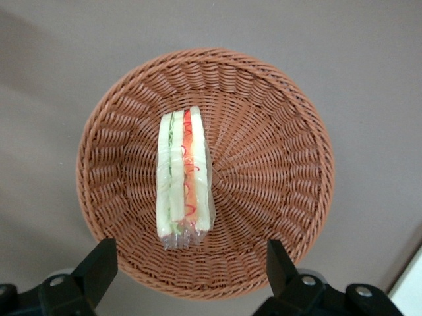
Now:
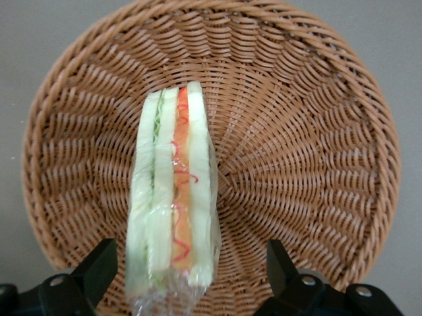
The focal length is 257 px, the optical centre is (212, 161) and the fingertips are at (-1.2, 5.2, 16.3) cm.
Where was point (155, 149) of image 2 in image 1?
[170, 151]
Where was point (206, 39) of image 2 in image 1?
[202, 78]
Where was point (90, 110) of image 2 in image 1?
[122, 126]
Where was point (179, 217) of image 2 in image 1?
[188, 191]
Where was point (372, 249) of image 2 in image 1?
[320, 218]
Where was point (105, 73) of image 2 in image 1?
[134, 101]
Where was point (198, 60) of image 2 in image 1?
[197, 91]
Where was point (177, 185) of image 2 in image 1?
[186, 173]
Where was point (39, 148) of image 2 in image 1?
[89, 153]
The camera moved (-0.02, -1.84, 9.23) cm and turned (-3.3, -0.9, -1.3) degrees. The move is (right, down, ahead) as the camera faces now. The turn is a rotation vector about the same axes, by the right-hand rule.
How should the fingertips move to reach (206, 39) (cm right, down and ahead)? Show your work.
Same point in image 1: (202, 78)
Lens distortion: small
Without the rotation = (202, 78) rotated by (3.3, 0.9, 1.3) degrees = (208, 61)
Shift in y = 61 - 39 = 22 px
Pixels from centre = 61 - 161 = -100 px
Depth = (focal length * move down - pixels from centre * move ahead) / shift = (257 * (-1.84) - (-100) * 9.23) / 22 = (-472.88 - (-923)) / 22 = 450.12 / 22 = 20.5 cm
Right of the camera = (x - centre x) * depth / focal length = (206 - 212) * 20.5 / 257 = -0.5 cm
Down from the camera = (y - centre y) * depth / focal length = (39 - 161) * 20.5 / 257 = -9.7 cm
Offset = (right, down, depth) - fingertips = (-0.5, -9.7, 20.5) - (-1.2, 5.2, 16.3) = (0.7, -14.9, 4.2) cm
Between the fingers? no
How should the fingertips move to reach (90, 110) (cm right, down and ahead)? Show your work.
Same point in image 1: (122, 126)
Lens distortion: small
Without the rotation = (122, 126) rotated by (3.3, 0.9, 1.3) degrees = (127, 109)
Shift in x = 127 - 90 = 37 px
Pixels from centre = 127 - 212 = -85 px
Depth = (focal length * move right - pixels from centre * move ahead) / shift = (257 * (-0.02) - (-85) * 9.23) / 37 = (-5.14 - (-784.55)) / 37 = 779.41 / 37 = 21.1 cm
Right of the camera ≈ -10.2 cm
Down from the camera ≈ -4.3 cm
Offset = (right, down, depth) - fingertips = (-10.2, -4.3, 21.1) - (-1.2, 5.2, 16.3) = (-9.0, -9.5, 4.8) cm
Between the fingers? no
